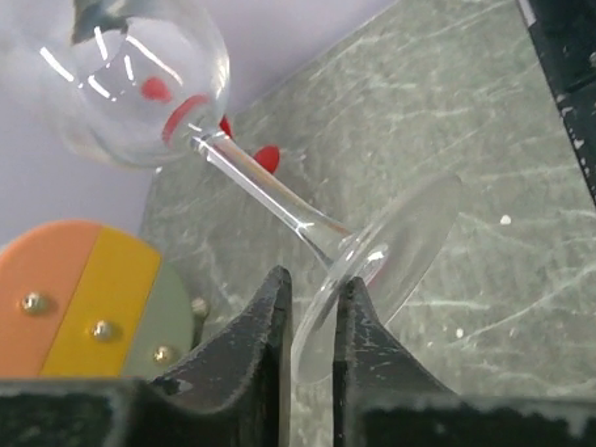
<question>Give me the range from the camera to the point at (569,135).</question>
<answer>0.48 meters.</answer>
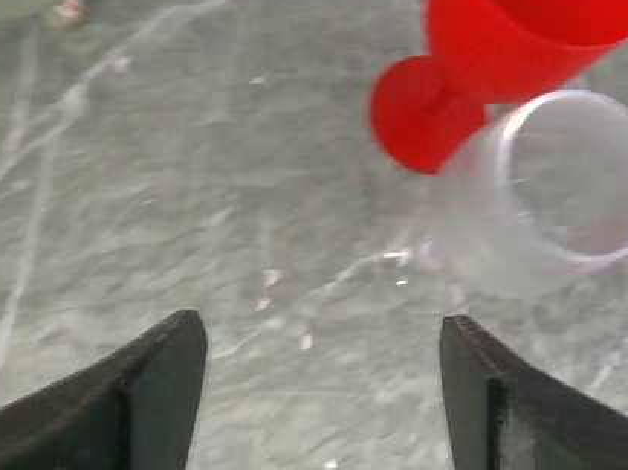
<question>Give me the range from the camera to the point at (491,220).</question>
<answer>0.22 meters.</answer>
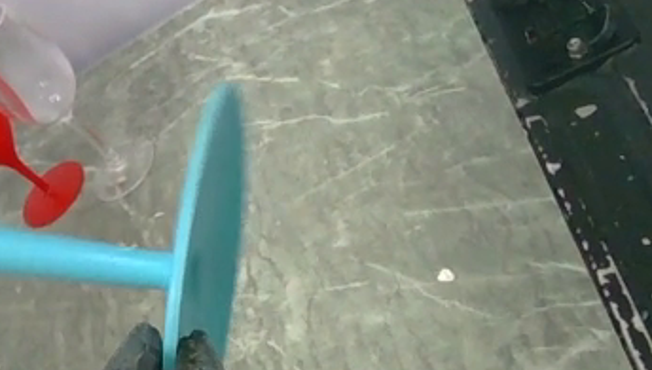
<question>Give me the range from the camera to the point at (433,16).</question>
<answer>0.64 meters.</answer>
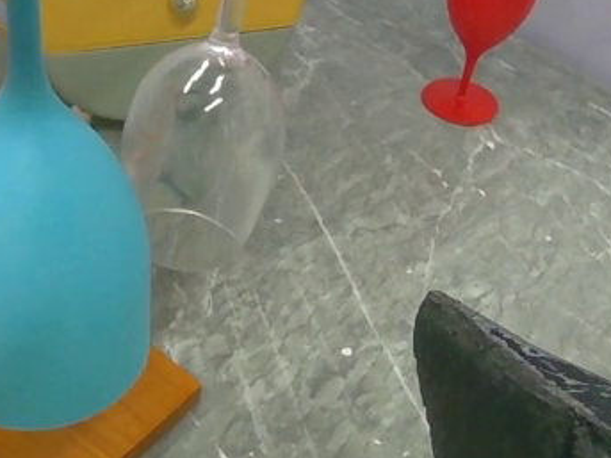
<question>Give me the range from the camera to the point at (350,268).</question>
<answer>0.59 meters.</answer>
